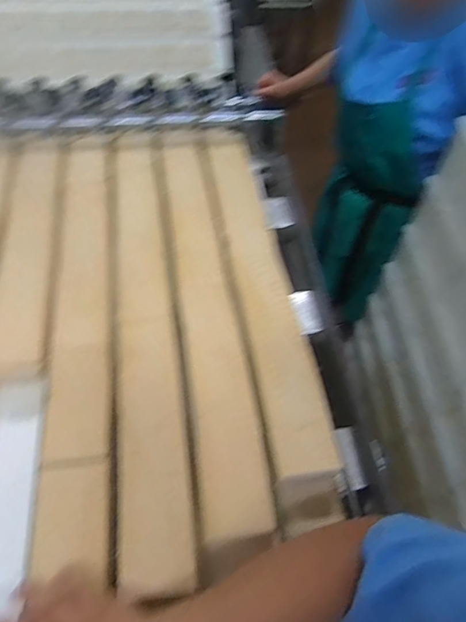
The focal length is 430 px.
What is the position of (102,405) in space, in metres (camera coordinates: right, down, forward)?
(-0.163, 0.118, 0.533)

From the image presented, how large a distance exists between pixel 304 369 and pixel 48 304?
0.37 meters

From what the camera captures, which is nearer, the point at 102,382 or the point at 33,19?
the point at 102,382

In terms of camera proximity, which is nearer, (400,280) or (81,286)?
(81,286)

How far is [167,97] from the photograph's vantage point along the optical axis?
3.237 feet

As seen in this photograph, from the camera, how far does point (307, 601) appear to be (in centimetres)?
44.1

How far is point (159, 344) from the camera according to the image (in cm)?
58.2

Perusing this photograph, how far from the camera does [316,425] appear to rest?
0.53 m

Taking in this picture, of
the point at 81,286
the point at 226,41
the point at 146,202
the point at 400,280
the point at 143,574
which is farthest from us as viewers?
the point at 226,41

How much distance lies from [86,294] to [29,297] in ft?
0.28

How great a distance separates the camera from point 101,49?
122.0 centimetres

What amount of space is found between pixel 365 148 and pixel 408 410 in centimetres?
62.2

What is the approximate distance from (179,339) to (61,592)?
0.31m

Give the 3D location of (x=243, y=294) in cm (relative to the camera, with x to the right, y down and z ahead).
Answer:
(1.5, -2.5, 63.0)

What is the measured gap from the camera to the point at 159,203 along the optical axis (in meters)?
0.75

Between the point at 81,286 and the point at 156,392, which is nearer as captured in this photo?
the point at 156,392

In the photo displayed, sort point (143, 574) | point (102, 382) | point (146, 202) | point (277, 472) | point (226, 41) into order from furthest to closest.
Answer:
point (226, 41)
point (146, 202)
point (102, 382)
point (277, 472)
point (143, 574)

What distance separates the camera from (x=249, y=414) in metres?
0.53

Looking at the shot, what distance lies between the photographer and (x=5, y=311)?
2.016 feet

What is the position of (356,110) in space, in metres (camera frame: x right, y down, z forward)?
(0.270, -0.437, 0.932)

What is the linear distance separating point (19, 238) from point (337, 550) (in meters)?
0.63

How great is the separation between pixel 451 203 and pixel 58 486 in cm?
79.7

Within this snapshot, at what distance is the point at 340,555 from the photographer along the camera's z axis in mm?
458
